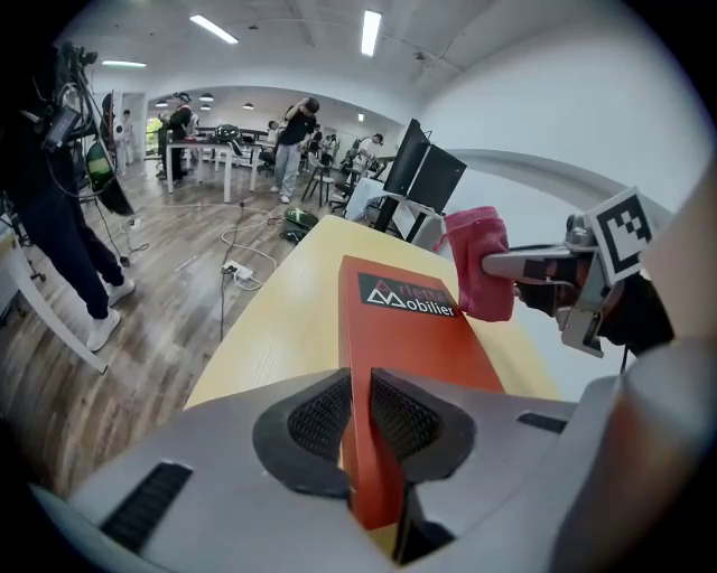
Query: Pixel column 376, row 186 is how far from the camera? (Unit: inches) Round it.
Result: 52
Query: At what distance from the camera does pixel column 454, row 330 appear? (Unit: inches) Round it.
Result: 7
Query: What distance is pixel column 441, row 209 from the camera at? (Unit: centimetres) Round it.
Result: 133
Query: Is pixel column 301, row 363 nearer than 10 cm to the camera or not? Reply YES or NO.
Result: NO
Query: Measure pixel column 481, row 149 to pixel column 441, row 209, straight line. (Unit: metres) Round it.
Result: 0.72
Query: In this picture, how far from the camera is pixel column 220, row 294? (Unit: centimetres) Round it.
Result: 89
